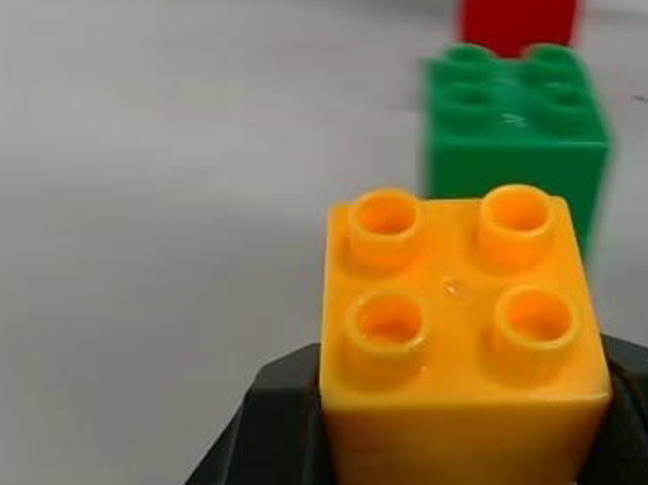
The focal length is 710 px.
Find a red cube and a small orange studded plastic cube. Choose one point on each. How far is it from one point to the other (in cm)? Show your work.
Red cube: pixel (519, 0), depth ≈ 19.0 cm
Small orange studded plastic cube: pixel (464, 385), depth ≈ 7.7 cm
Gap across the image ≈ 9.8 cm
Depth gap = 19.0 - 7.7 = 11.3 cm
Straight-line distance = √(gap across the image² + depth gap²) = √(9.8² + 11.3²) = 15.0 cm
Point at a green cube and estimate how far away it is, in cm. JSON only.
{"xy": [507, 121], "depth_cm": 12.4}
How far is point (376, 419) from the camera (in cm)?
7.8
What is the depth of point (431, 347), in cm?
8.0
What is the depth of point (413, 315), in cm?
7.9
